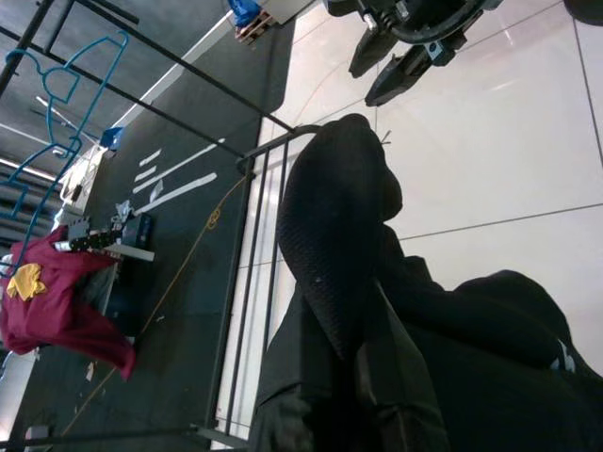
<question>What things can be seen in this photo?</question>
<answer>Black cloth, a black metal rack, blue hangers, a maroon cloth, a yellow cloth, a black gripper, and a floor of pale tiles and dark matting.</answer>
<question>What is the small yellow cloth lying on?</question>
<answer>The maroon cloth.</answer>
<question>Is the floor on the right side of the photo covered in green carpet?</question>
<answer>No, it's pale, shiny tiles.</answer>
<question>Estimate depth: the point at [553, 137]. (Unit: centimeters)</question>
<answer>81.7</answer>
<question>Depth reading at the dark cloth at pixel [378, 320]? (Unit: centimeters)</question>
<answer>6.7</answer>
